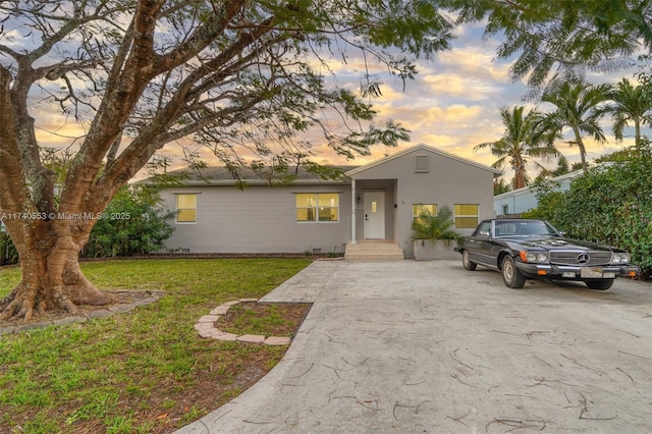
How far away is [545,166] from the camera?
23953 mm

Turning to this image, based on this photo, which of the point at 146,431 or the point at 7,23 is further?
the point at 7,23

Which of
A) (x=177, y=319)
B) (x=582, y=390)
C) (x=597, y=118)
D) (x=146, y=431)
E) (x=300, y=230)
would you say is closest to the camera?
(x=146, y=431)

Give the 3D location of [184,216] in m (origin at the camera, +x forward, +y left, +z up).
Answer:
(14.21, 6.12, 0.02)

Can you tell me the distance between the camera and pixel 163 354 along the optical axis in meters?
3.21

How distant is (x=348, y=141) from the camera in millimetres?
6082

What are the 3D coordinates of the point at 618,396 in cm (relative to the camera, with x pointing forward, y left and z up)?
(236, -211, -130)

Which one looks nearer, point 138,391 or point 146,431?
point 146,431

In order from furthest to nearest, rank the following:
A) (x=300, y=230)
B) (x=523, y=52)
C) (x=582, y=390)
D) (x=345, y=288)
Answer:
(x=300, y=230), (x=345, y=288), (x=523, y=52), (x=582, y=390)

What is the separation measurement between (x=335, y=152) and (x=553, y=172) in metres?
26.9

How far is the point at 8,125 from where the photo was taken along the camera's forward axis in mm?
4289

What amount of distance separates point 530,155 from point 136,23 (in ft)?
86.8

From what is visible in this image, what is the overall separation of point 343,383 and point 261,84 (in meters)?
5.15

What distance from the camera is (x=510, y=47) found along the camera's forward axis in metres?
2.97

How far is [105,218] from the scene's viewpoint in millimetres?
11891

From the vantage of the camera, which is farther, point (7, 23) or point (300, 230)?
point (300, 230)

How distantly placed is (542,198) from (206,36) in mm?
10851

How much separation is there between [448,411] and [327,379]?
95 centimetres

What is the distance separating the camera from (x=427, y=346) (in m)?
3.35

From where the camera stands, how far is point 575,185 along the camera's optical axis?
877 centimetres

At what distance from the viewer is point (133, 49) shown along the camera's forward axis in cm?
379

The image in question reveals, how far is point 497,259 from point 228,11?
6506 mm

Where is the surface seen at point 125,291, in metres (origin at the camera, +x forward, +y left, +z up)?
(6.12, 3.74, -1.40)
